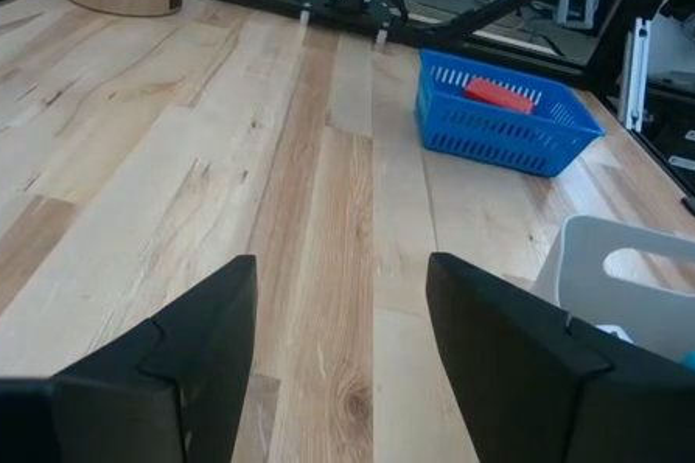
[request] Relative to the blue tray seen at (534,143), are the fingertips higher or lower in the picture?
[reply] lower
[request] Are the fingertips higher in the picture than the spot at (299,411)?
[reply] yes
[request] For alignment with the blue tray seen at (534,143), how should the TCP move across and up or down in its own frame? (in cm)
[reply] right: 19 centimetres, down: 6 centimetres
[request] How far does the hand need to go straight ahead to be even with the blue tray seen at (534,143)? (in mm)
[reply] 334 millimetres
